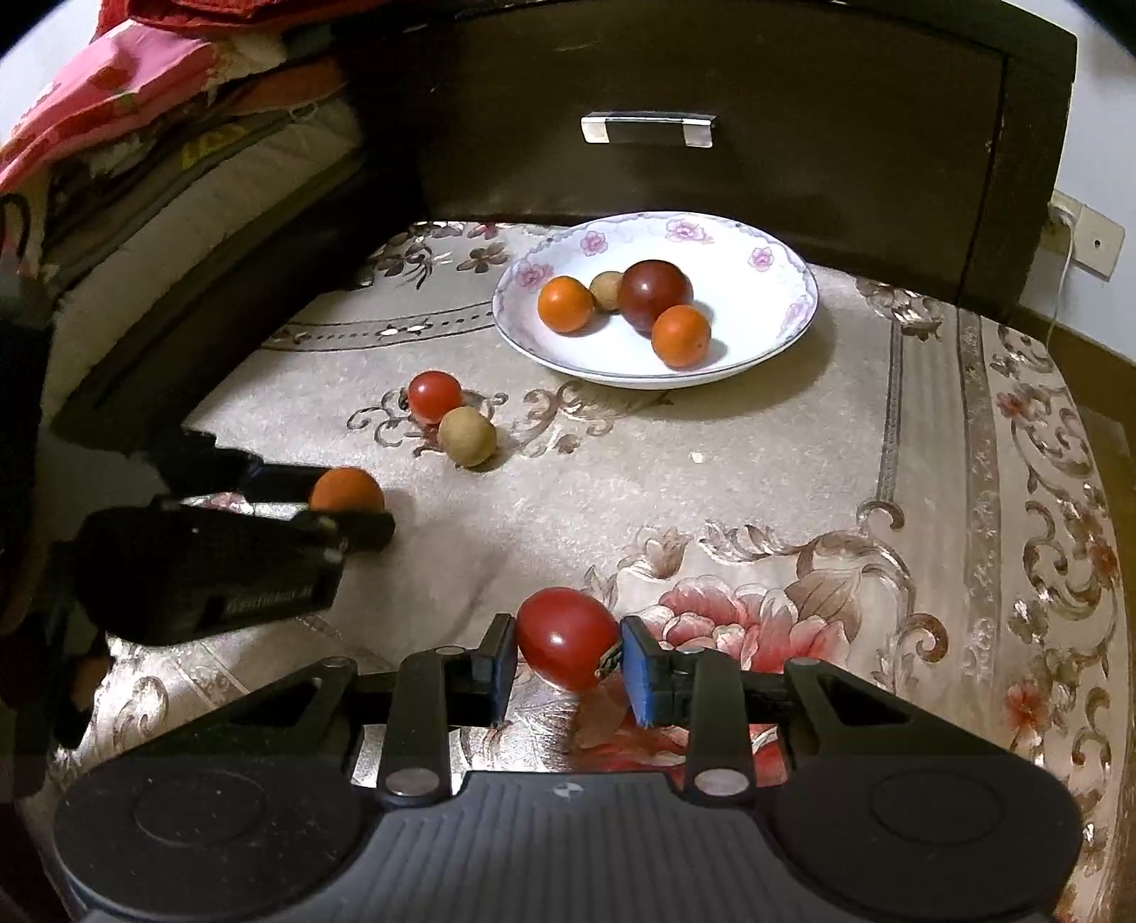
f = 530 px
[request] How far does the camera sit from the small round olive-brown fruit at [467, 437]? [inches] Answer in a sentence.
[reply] Relative to the camera, the small round olive-brown fruit at [467, 437] sits at a depth of 9.3 inches.
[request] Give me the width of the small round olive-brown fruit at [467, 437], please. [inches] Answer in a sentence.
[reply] The width across the small round olive-brown fruit at [467, 437] works out to 1.1 inches.
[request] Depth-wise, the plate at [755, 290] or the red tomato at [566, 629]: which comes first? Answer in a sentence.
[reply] Out of the plate at [755, 290] and the red tomato at [566, 629], closest to the camera is the red tomato.
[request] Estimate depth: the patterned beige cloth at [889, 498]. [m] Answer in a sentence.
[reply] The patterned beige cloth at [889, 498] sits 0.201 meters from the camera.
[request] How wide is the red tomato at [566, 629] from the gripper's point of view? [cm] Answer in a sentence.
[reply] The width of the red tomato at [566, 629] is 2.5 centimeters.
